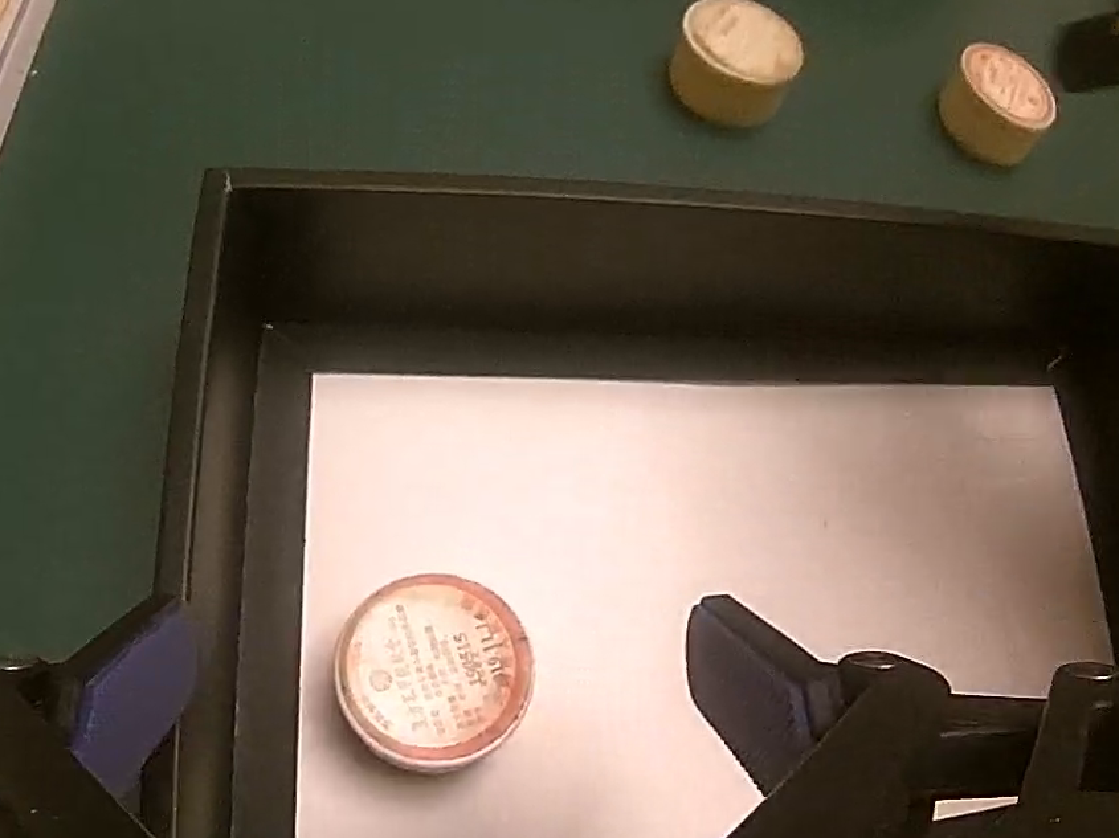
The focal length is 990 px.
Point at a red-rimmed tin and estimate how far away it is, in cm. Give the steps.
Position in the image: (436, 670)
Edge pixels: (362, 743), (504, 601)
Size in pixels = √((504 - 362)² + (743 - 601)²) = 201 px
Real size ≈ 4.1 cm
Depth = focal length × real size / size in pixels = 990 × 4.1 / 201 = 20.2 cm
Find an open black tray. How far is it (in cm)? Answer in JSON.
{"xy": [694, 250], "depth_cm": 22.8}
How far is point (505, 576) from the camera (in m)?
0.227
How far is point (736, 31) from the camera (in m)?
0.293
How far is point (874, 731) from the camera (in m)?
0.083
